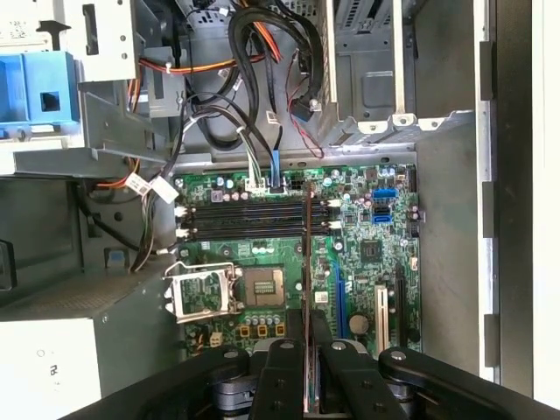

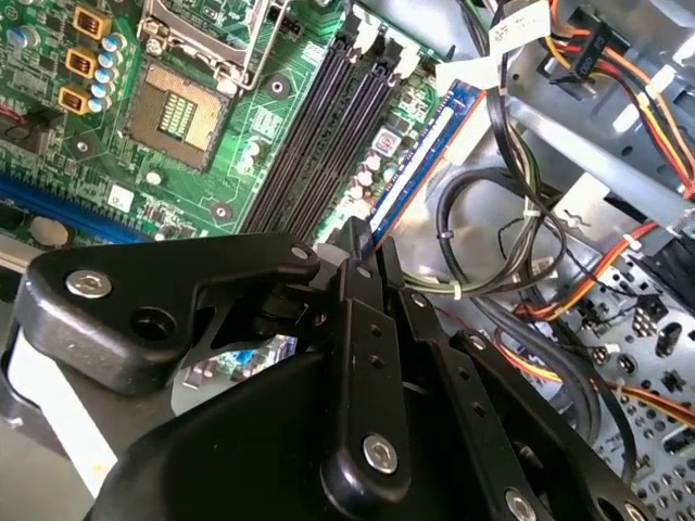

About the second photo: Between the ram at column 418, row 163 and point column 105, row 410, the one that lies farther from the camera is the ram at column 418, row 163.
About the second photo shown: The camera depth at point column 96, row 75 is 19.1 cm.
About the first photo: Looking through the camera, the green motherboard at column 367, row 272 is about 34.9 cm away.
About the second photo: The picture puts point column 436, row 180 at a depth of 23.8 cm.
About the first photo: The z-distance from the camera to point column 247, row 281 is 35.2 cm.
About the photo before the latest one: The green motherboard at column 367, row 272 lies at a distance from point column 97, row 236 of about 28.4 cm.
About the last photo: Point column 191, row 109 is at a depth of 20.7 cm.
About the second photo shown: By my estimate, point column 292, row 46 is 19.3 cm from the camera.
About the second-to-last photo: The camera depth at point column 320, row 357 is 11.4 cm.
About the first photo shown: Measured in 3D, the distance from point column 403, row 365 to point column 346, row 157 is 26.6 cm.
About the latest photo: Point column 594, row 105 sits 21.0 cm from the camera.
